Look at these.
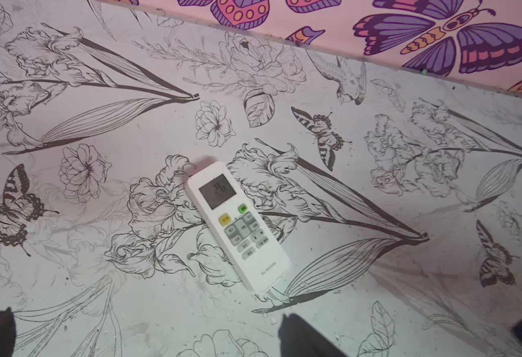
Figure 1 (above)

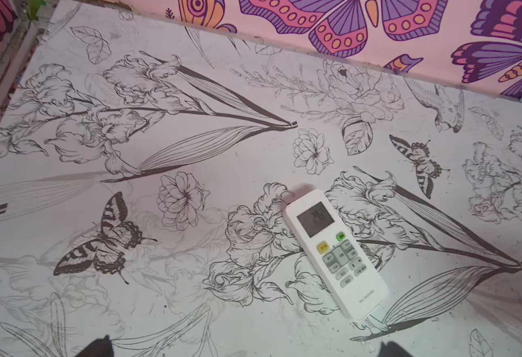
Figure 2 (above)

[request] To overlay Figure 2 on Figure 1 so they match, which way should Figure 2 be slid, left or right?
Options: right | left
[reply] left
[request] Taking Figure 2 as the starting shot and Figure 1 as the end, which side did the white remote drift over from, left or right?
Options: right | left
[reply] right
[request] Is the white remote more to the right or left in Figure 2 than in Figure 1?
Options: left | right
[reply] right
